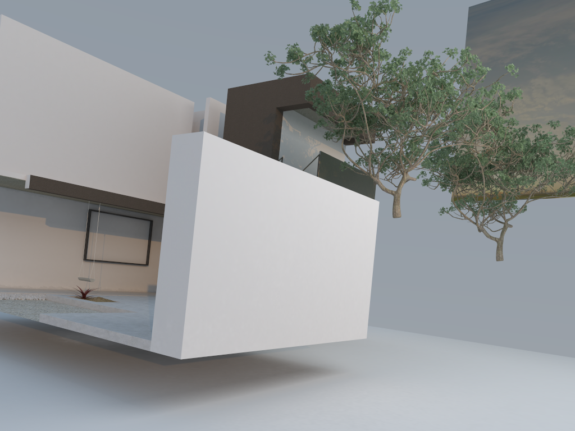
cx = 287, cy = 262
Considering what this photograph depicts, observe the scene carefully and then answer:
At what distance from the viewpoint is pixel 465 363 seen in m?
11.0

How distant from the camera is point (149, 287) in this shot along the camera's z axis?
46.3 feet

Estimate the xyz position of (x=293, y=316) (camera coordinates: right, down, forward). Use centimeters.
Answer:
(8, 73, 665)

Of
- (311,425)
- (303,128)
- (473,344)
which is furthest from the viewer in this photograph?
(473,344)

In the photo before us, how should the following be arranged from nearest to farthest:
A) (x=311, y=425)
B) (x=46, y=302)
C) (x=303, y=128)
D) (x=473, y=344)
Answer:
(x=311, y=425), (x=46, y=302), (x=303, y=128), (x=473, y=344)

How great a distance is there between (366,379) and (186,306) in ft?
13.6

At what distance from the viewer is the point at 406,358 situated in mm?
10888

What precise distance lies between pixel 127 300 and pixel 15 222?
3386mm

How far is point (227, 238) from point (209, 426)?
199 centimetres

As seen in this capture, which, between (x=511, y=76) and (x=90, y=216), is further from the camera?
(x=511, y=76)

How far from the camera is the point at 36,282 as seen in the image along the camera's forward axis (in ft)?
37.7

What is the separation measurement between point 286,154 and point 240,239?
7.78m

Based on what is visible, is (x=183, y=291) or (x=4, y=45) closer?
(x=183, y=291)

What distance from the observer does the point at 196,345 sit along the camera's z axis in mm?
5234

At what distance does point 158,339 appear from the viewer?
17.3ft

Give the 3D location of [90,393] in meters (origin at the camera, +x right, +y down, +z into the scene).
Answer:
(-2.30, 1.53, 5.79)

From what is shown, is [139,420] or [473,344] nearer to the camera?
[139,420]

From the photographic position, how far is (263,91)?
505 inches

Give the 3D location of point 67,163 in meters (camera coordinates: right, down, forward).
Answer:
(-5.27, -2.37, 11.90)

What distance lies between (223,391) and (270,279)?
64.1 inches

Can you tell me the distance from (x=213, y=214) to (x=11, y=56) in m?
8.45

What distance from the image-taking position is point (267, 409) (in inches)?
230

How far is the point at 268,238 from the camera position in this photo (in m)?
6.11
